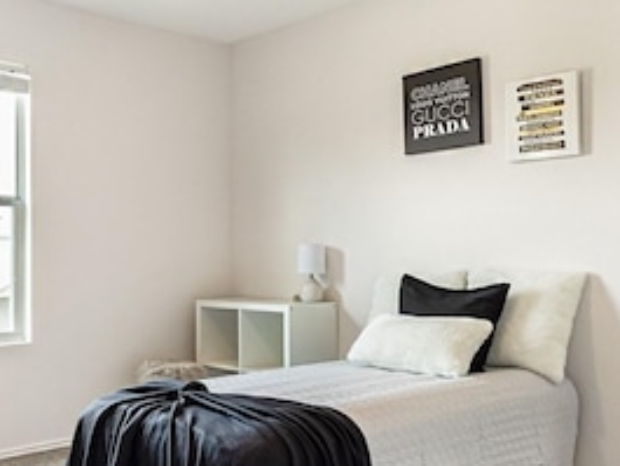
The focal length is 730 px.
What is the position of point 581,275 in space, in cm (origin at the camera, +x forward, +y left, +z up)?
(357, -115, -19)

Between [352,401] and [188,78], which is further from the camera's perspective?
[188,78]

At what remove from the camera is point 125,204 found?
4.36 meters

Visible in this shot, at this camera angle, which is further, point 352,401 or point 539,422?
point 539,422

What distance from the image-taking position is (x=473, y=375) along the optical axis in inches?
127

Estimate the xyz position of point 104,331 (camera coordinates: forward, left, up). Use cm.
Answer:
(421, 124, -59)

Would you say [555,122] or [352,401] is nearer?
[352,401]

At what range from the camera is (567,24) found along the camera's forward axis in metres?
3.66

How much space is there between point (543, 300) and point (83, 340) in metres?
2.42

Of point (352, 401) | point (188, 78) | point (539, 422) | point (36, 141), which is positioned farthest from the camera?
point (188, 78)

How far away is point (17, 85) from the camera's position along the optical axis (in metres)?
3.81

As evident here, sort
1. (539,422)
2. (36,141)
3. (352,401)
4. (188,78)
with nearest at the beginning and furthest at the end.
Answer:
(352,401) < (539,422) < (36,141) < (188,78)

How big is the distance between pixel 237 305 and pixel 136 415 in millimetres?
1915

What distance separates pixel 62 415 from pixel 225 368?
105cm

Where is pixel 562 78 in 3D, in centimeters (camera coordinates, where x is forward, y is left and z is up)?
(362, -109, 69)

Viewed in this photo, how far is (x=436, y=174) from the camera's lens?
4.08 metres

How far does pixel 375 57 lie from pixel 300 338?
5.39 ft

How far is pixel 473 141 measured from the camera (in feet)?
12.9

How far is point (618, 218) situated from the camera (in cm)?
351

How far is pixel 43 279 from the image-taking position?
3880 millimetres

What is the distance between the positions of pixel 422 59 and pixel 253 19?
1.10m

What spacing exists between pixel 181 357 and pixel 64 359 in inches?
35.3

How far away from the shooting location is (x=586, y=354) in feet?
11.8
